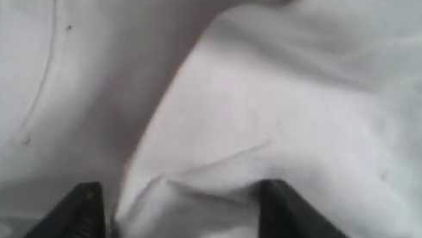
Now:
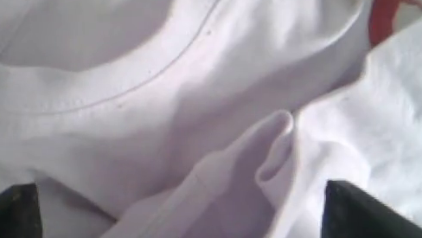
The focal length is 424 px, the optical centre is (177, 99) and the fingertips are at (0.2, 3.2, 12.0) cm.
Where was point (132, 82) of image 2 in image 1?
[18, 119]
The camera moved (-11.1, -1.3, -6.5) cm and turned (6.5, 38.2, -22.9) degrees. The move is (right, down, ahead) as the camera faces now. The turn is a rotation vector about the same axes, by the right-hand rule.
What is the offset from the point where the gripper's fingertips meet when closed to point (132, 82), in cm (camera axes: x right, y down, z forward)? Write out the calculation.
Match in image 1: (18, 119)
Lens distortion: small
Without the rotation = (18, 119) rotated by (-6.5, -38.2, 22.9) degrees = (-514, 0)
Parallax in x = -514 − 132 = -646 px
Pixels from centre = -514 − 177 = -691 px
Depth = (focal length × move right − pixels from centre × move ahead) ÷ parallax = (424 × (-11.1) − (-691) × (-6.5)) ÷ (-646) = (-4706.4 − 4491.5) ÷ (-646) = -9197.9 ÷ (-646) = 14.2 cm
Right of the camera = (x − centre x) × depth ÷ focal length = (132 − 177) × 14.2 ÷ 424 = -1.5 cm
Down from the camera = (y − centre y) × depth ÷ focal length = (82 − 99) × 14.2 ÷ 424 = -0.6 cm
Offset = (right, down, depth) − fingertips = (-1.5, -0.6, 14.2) − (0.2, 3.2, 12.0) = (-1.7, -3.8, 2.2) cm
Would closing now pinch that exact spot? no
